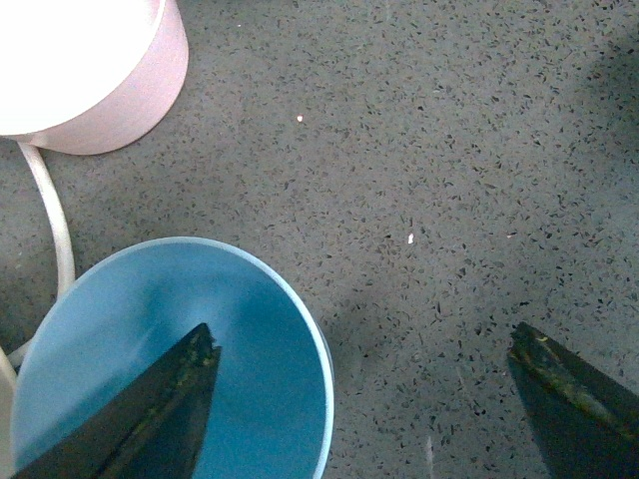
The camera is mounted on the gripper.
forward gap from the jaw tips along the gripper's axis to the blue cup	19 mm
lateral correction for the blue cup	left
